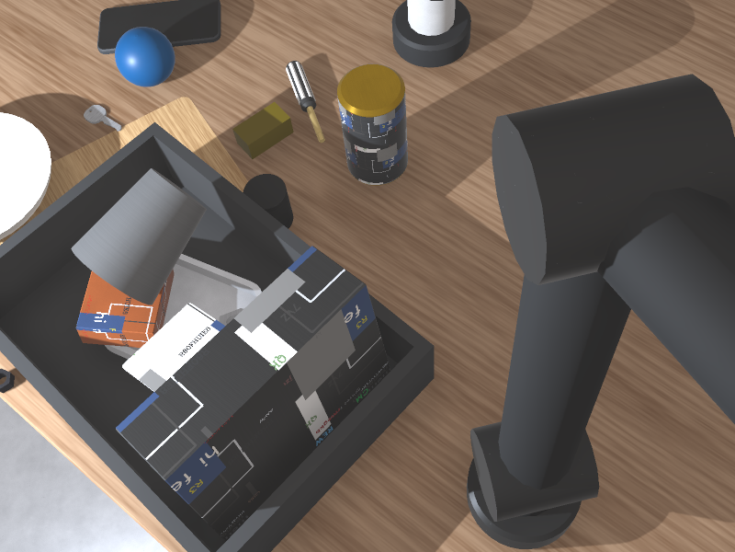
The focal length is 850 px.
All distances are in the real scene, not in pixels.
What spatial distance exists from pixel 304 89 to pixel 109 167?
0.783ft

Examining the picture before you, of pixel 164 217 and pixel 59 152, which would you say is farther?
pixel 59 152

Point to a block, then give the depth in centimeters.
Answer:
[263, 130], 92.7 centimeters

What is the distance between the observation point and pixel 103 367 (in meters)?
0.83

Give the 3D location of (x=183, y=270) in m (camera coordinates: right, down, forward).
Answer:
(-0.188, -0.005, 0.870)

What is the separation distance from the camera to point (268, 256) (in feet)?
2.87

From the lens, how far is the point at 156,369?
755 mm

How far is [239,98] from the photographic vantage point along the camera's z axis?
3.227 feet

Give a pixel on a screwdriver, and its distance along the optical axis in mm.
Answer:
(304, 94), 957 mm

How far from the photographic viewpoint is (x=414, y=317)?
32.84 inches

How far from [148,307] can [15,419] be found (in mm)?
1017

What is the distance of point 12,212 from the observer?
3.022 feet

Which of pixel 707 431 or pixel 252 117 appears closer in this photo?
pixel 707 431

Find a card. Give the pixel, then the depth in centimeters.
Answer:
(172,346), 76.9 centimeters

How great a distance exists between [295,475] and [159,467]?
0.12 m

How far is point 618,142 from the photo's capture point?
0.33m

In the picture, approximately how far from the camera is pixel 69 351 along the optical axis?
0.84 metres

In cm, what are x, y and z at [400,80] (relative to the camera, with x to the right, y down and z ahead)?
(3.1, -18.8, 82.2)

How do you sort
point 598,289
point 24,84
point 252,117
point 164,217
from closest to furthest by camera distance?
point 598,289
point 164,217
point 252,117
point 24,84

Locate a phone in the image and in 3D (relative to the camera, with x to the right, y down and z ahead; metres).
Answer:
(163,17), at (-0.249, -0.316, 1.043)

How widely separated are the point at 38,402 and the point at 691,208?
2.220 ft
